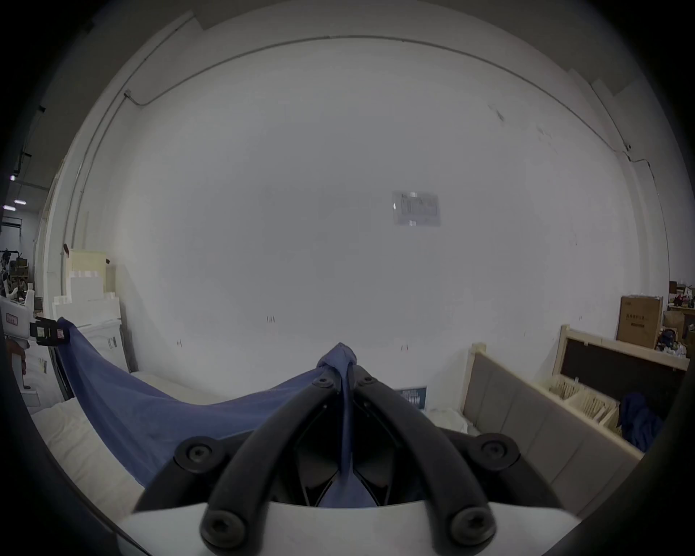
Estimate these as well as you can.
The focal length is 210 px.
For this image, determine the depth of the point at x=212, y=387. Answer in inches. Around 35.4 in
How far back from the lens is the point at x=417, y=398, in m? Around 0.860 m
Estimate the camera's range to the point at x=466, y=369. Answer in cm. Around 82.4 cm
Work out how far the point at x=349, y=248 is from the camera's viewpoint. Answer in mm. Around 873 mm
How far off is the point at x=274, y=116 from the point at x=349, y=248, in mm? Around 899 mm
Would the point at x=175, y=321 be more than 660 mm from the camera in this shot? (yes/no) Yes
